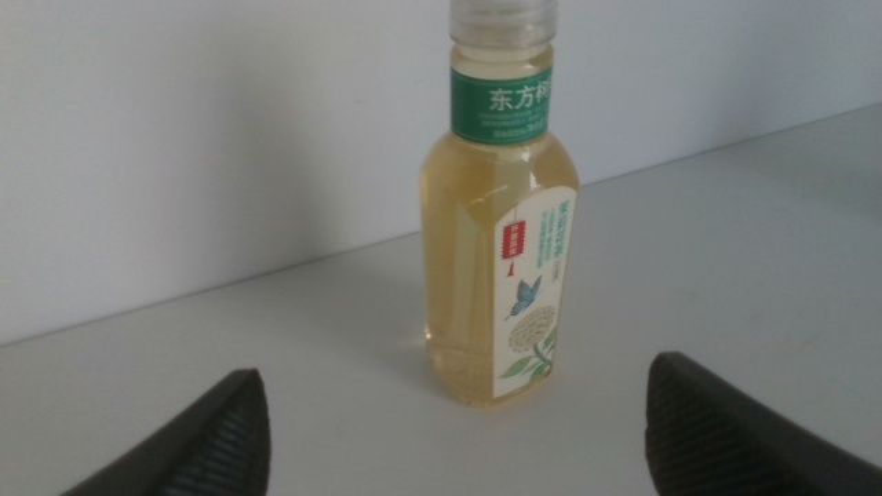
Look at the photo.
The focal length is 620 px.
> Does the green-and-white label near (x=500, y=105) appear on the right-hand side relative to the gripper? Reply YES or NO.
YES
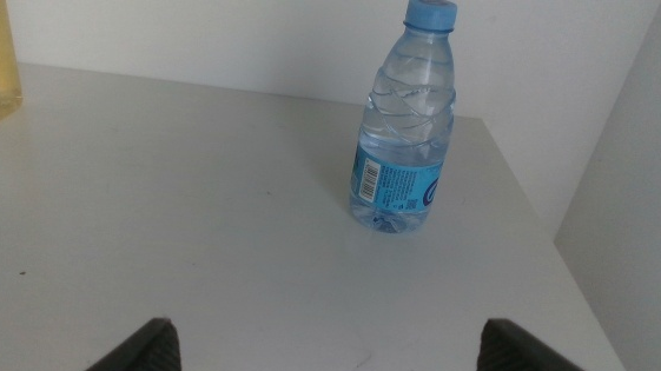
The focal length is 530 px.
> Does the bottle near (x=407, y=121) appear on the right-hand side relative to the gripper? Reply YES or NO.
YES
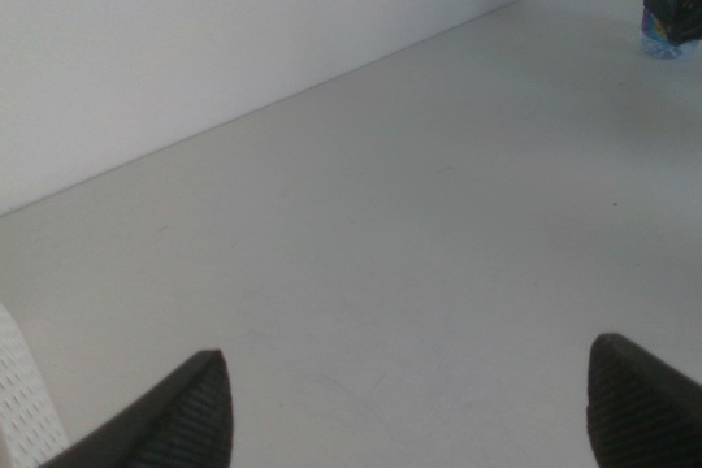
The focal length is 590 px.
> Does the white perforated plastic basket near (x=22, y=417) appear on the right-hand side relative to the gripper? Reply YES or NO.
NO
